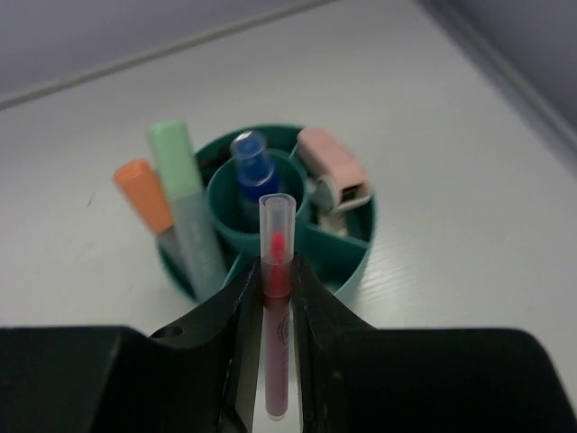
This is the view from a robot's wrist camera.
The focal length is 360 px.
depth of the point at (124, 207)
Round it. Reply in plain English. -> The point at (124, 207) sits 36 centimeters from the camera.
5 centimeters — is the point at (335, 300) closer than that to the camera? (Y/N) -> N
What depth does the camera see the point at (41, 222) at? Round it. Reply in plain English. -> The camera is separated from the point at (41, 222) by 37 centimeters.
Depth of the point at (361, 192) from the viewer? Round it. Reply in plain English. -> The distance between the lens and the point at (361, 192) is 22 centimeters.
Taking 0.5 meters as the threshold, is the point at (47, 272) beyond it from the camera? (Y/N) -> N
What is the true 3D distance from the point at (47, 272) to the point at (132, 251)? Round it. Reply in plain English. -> The distance separating the point at (47, 272) and the point at (132, 251) is roughly 9 centimeters.
